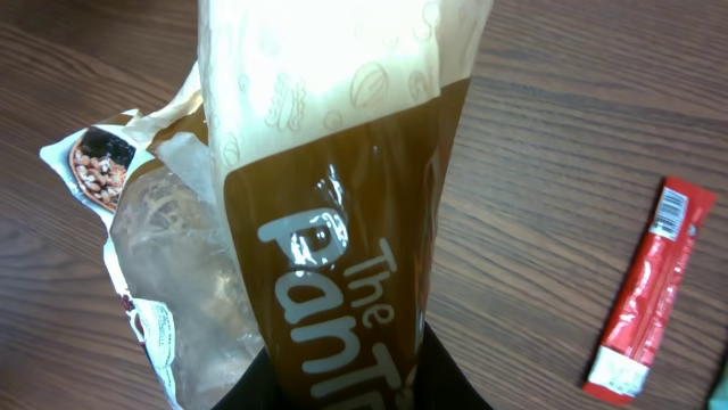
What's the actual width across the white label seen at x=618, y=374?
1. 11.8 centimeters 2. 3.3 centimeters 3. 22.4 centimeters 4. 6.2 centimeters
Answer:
2
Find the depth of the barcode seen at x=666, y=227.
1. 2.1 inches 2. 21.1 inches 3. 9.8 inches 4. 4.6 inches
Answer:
3
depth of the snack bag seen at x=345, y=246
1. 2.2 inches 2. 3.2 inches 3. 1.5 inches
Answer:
1
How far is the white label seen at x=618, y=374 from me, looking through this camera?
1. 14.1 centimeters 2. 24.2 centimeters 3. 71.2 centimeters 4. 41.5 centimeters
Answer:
2
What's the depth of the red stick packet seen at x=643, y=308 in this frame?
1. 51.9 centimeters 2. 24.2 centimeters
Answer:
2
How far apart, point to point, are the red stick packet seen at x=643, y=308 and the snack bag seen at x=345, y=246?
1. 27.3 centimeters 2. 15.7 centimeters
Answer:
1
